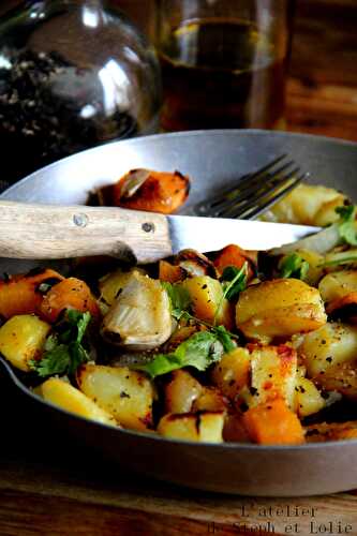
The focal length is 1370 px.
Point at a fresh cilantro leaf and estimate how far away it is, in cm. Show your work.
Pixel: (187, 355)
Edge pixels: (136, 369), (221, 343)
Span in pixels = √((221 - 136)² + (369 - 343)²) = 89 px
Actual span ≈ 3.5 cm
Depth = focal length × actual span / span in pixels = 1370 × 3.5 / 89 = 53.9 cm
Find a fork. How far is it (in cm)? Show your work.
Pixel: (254, 191)
Edge pixels: (194, 214), (300, 169)
Span in pixels = √((300 - 194)² + (214 - 169)²) = 115 px
Actual span ≈ 5.6 cm
Depth = focal length × actual span / span in pixels = 1370 × 5.6 / 115 = 66.7 cm
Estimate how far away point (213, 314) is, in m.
0.56
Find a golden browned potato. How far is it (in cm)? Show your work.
Pixel: (279, 309)
Edge pixels: (236, 314), (323, 304)
Span in pixels = √((323 - 236)² + (314 - 304)²) = 88 px
Actual span ≈ 3.5 cm
Depth = focal length × actual span / span in pixels = 1370 × 3.5 / 88 = 54.5 cm
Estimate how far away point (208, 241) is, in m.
0.61
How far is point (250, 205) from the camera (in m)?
0.65
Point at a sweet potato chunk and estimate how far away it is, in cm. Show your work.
Pixel: (147, 191)
Edge pixels: (98, 194), (189, 189)
Span in pixels = √((189 - 98)² + (194 - 189)²) = 91 px
Actual span ≈ 4.2 cm
Depth = focal length × actual span / span in pixels = 1370 × 4.2 / 91 = 63.2 cm
